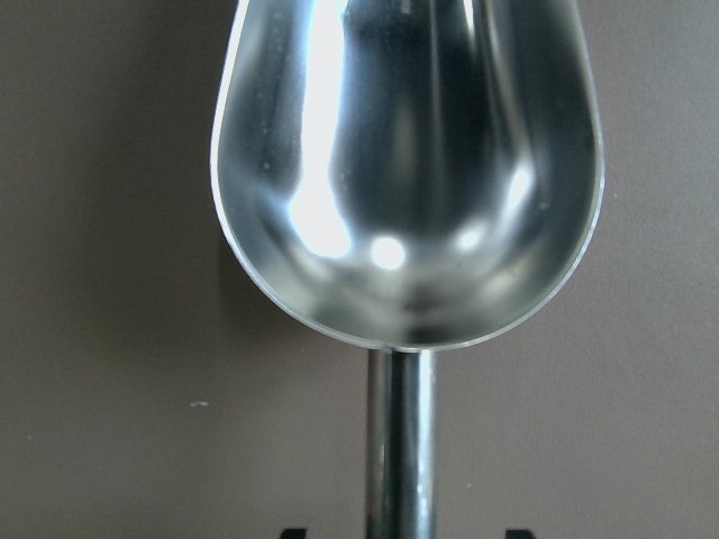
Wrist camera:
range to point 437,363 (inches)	7.1
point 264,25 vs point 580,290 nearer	point 264,25
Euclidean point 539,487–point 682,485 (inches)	2.1
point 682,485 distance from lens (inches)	7.4
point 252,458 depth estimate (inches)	7.1
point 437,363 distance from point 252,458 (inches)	2.9
